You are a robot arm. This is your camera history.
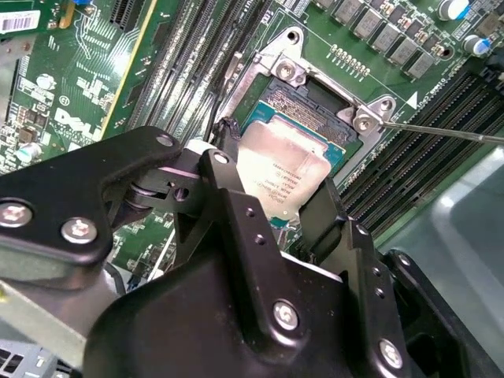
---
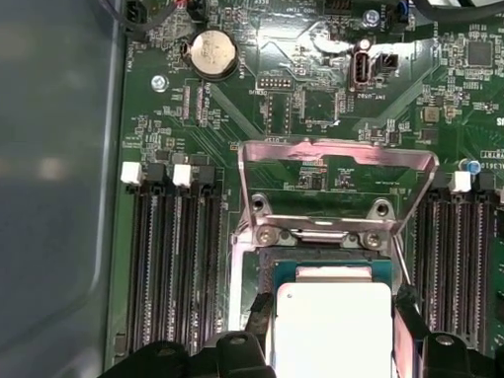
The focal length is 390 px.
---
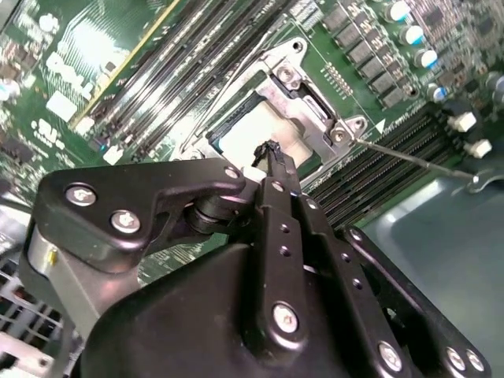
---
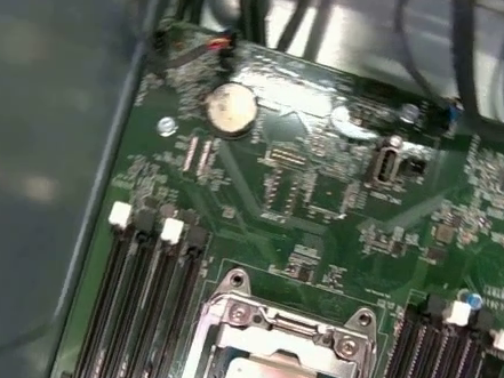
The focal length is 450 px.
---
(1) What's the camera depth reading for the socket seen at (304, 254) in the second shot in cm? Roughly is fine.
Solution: The camera is 16 centimeters from the socket seen at (304, 254) in the second shot.
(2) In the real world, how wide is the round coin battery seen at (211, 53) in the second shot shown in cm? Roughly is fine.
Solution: About 2 centimeters, judging by the image.
